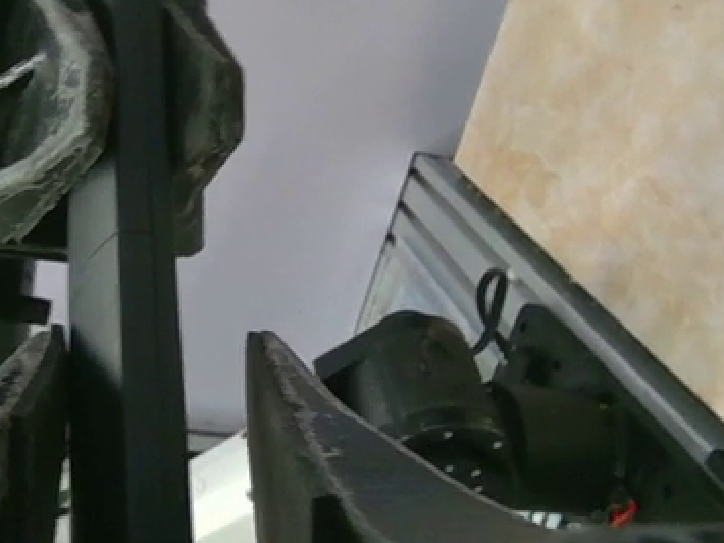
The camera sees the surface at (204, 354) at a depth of 75.8 centimeters.
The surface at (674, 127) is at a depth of 47.1 centimeters.
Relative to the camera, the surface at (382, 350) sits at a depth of 42.6 centimeters.
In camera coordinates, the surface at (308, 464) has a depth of 9.1 centimeters.
